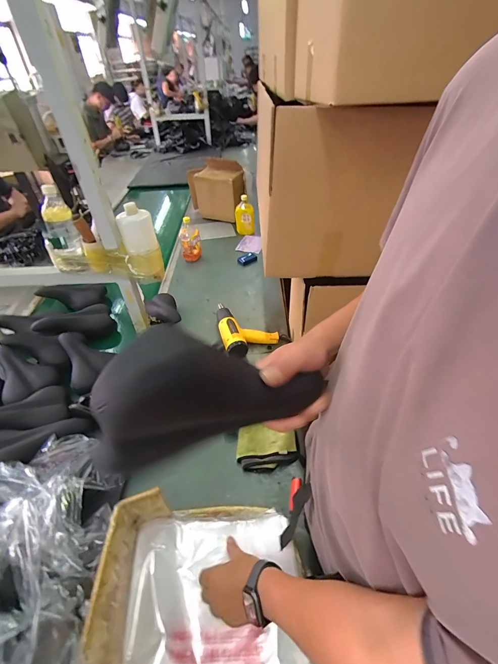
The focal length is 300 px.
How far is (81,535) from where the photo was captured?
60.0 cm

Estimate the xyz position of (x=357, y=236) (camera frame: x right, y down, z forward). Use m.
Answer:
(0.250, -0.219, 0.699)

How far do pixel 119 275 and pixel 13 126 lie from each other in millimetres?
1321

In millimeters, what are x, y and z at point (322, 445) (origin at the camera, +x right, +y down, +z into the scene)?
(92, 142, 380)

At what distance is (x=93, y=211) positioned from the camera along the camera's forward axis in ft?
2.74

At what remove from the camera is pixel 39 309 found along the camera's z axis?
4.228 ft

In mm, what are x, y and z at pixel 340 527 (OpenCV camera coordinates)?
(105, 225, 348)

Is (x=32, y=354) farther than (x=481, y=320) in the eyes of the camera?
Yes

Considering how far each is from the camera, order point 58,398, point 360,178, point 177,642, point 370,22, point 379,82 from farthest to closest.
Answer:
1. point 58,398
2. point 360,178
3. point 177,642
4. point 379,82
5. point 370,22

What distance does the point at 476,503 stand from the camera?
15.3 cm

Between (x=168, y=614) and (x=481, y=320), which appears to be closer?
(x=481, y=320)

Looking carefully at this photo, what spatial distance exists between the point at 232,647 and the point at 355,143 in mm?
924

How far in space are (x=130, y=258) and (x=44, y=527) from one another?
64.8 cm

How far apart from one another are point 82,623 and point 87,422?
47.4 cm

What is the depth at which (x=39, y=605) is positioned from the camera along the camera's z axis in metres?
0.42

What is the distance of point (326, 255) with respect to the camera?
718 millimetres

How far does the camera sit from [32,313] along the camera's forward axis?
1.28m

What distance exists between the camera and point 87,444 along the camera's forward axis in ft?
2.50

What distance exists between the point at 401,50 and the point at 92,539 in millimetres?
969

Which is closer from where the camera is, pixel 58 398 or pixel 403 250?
pixel 403 250

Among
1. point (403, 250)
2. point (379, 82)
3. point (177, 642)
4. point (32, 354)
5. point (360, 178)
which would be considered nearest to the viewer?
point (403, 250)

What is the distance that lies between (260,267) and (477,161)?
1.23 meters

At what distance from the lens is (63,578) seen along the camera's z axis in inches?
18.91
